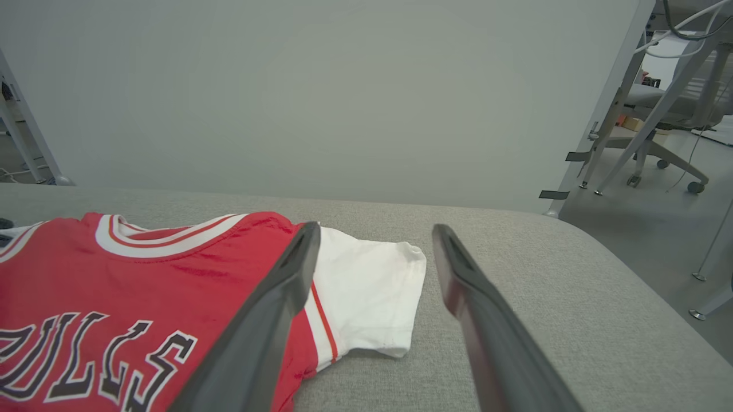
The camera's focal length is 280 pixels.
Determine whether the pale wall panel at (321, 96) is located at a distance greater than 900 millimetres from the camera. Answer: nope
Say the depth of the spot at (427, 256). Answer: The distance between the lens and the spot at (427, 256) is 294 millimetres.
Which is further off, the spot at (174, 48) or the spot at (213, 325)? Answer: Of the spot at (174, 48) and the spot at (213, 325), the one sitting further away is the spot at (174, 48).
What's the camera's distance to the spot at (384, 146)? Answer: Looking through the camera, the spot at (384, 146) is about 581 millimetres away.
What distance is the spot at (62, 369) from the camera at? Answer: The depth of the spot at (62, 369) is 166 millimetres.
What's the spatial distance between the pale wall panel at (321, 96) and the spot at (427, 256)? Answer: In the real scene, the pale wall panel at (321, 96) and the spot at (427, 256) are separated by 382 millimetres, point to point.
